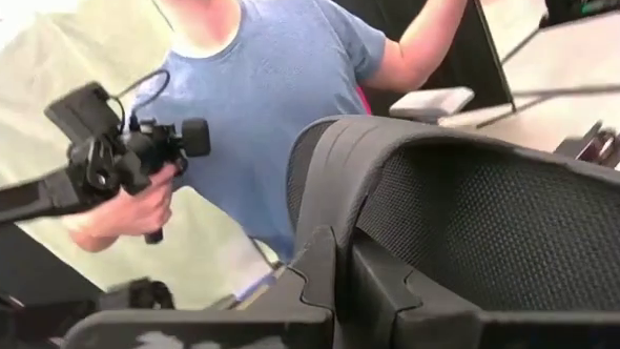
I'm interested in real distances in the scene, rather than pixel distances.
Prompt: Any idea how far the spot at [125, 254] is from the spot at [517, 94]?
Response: Roughly 2431 mm.

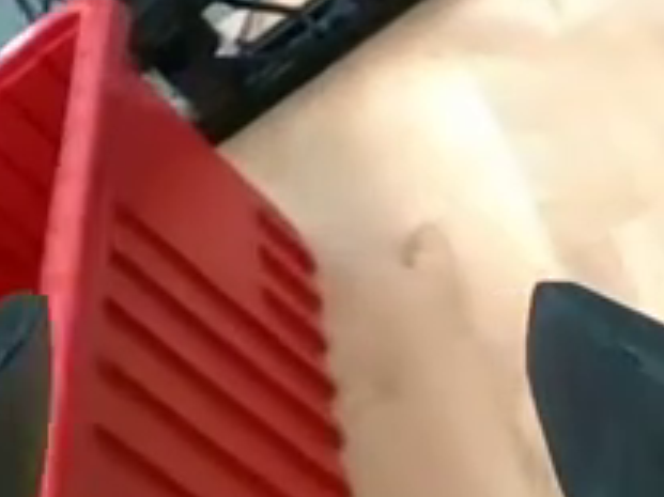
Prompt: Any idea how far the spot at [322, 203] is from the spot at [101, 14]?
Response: Roughly 204 mm.

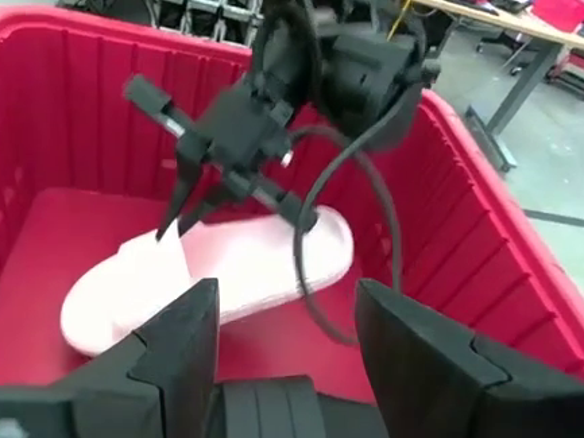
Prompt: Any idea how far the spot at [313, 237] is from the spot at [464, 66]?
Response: Roughly 3869 mm.

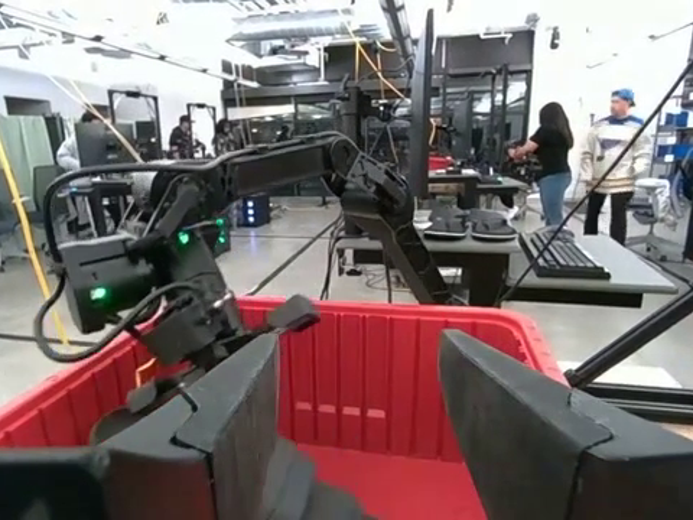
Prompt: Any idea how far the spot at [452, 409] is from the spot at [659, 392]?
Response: Roughly 787 mm.

